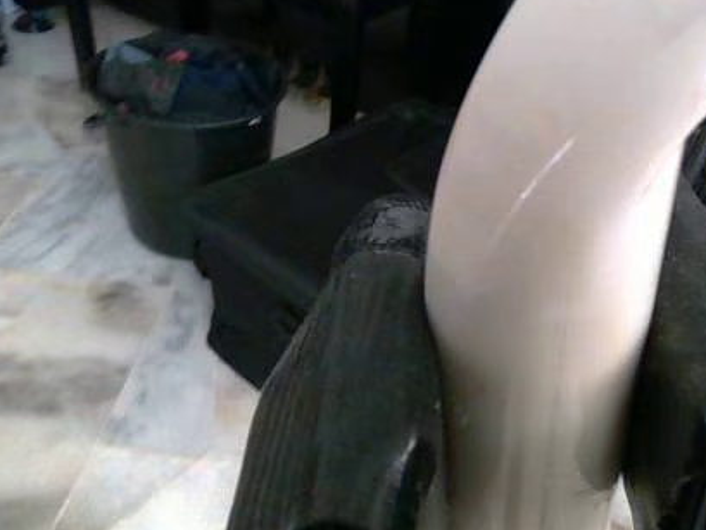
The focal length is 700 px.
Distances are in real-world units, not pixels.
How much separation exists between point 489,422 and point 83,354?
958mm

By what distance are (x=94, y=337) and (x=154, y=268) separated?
144 millimetres

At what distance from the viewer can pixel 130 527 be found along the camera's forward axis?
0.797 metres

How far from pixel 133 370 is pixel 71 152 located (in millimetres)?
510

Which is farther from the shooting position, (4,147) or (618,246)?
(4,147)

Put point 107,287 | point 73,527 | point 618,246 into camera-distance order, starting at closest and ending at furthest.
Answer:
point 618,246 < point 73,527 < point 107,287

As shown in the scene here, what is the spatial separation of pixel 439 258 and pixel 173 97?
93.6cm

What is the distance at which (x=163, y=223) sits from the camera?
1.040 meters

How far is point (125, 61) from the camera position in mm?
992

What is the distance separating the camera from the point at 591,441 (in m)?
0.066

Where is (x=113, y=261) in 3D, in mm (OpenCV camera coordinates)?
(-349, -8, 1073)

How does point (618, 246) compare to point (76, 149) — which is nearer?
point (618, 246)

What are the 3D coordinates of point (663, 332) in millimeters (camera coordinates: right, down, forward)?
(27, 6, 59)

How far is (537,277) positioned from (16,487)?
0.892 m

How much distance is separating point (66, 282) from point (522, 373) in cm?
105.8

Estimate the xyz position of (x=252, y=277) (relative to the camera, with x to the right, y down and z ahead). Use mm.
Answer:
(-110, 11, 803)

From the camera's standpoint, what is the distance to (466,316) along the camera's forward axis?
0.061 meters

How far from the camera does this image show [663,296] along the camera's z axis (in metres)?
0.062

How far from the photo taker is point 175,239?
1055 mm

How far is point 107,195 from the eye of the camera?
1.184 m

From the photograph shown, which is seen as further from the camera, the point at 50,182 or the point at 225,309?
the point at 50,182

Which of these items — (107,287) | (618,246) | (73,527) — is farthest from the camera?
(107,287)

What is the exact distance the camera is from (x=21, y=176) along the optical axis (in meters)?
1.205
